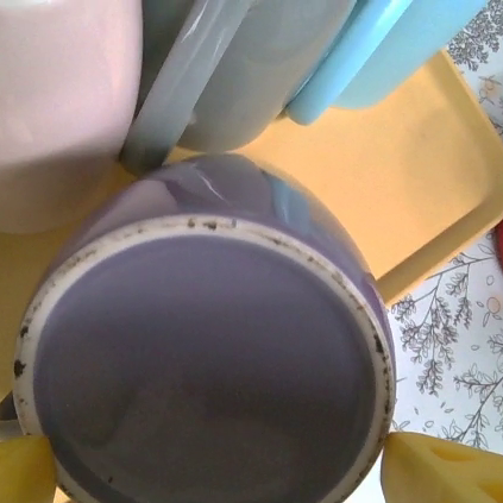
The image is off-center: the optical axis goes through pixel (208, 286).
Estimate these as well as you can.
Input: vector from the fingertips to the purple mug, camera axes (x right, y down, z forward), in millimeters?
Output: (-2, -19, -4)
